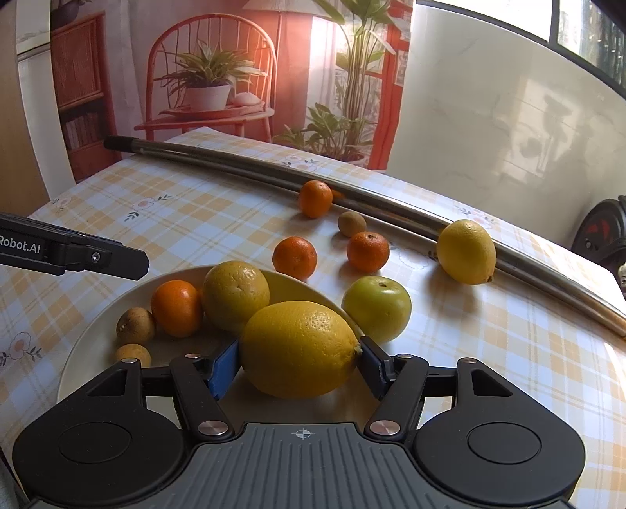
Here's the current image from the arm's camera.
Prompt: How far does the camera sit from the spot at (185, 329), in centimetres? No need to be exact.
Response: 18 cm

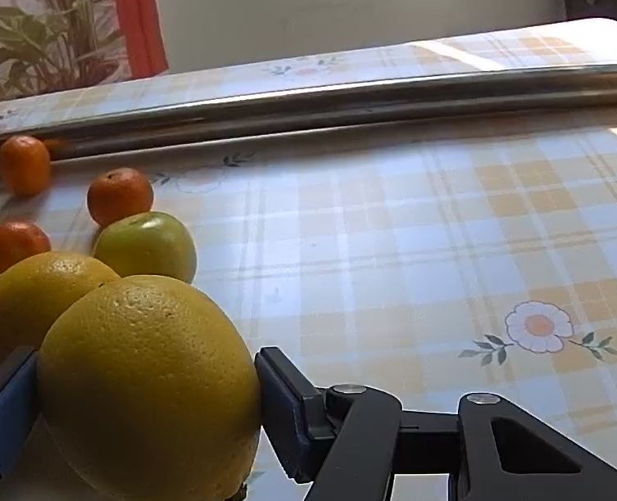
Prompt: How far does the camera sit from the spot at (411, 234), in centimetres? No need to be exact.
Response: 31 cm

